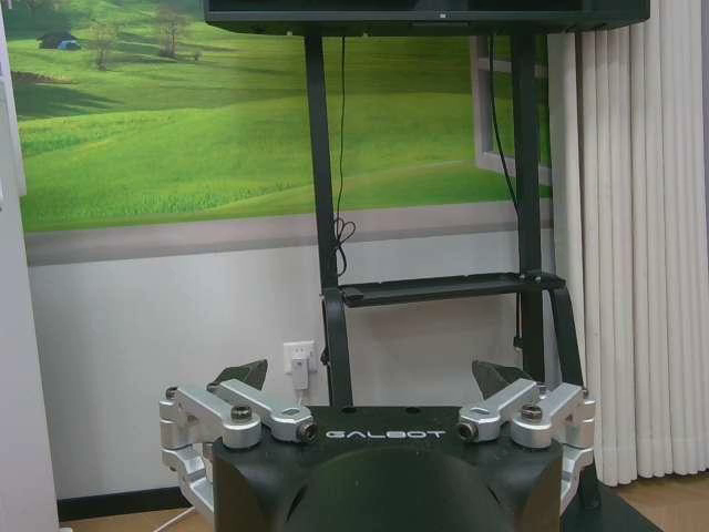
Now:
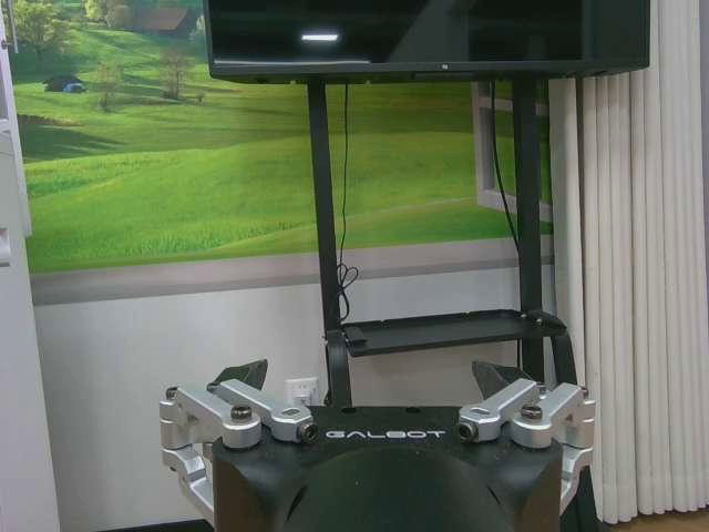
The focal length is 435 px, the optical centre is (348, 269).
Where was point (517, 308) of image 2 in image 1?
[516, 270]
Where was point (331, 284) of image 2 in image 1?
[328, 238]
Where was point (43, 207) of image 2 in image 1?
[38, 166]
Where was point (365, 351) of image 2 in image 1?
[362, 302]
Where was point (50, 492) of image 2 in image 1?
[43, 445]
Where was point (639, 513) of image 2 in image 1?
[639, 476]
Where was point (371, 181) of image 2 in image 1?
[369, 142]
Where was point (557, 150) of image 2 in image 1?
[556, 109]
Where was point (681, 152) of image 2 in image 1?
[682, 110]
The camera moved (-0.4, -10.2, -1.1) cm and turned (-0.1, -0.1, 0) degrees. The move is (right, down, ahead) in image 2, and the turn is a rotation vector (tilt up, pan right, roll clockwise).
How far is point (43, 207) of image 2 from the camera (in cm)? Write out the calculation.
Same point in image 1: (38, 166)
Lens distortion: small
Without the rotation = (38, 166) rotated by (0.1, 0.1, 0) degrees = (39, 165)
Shift in y = 165 − 207 = -42 px
Pixels from centre = 165 − 269 = -104 px
Depth = (focal length × move down − pixels from centre × move ahead) ÷ shift = (435 × (-10.2) − (-104) × (-1.1)) ÷ (-42) = (-4437 − 114.4) ÷ (-42) = -4551.4 ÷ (-42) = 108.4 cm
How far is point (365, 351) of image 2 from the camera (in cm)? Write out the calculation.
Same point in image 1: (362, 302)
Lens distortion: small
Without the rotation = (362, 302) rotated by (0.1, 0.1, 0) degrees = (363, 301)
Shift in y = 301 − 351 = -50 px
Pixels from centre = 301 − 269 = 32 px
Depth = (focal length × move down − pixels from centre × move ahead) ÷ shift = (435 × (-10.2) − 32 × (-1.1)) ÷ (-50) = (-4437 − (-35.2)) ÷ (-50) = -4401.8 ÷ (-50) = 88.0 cm
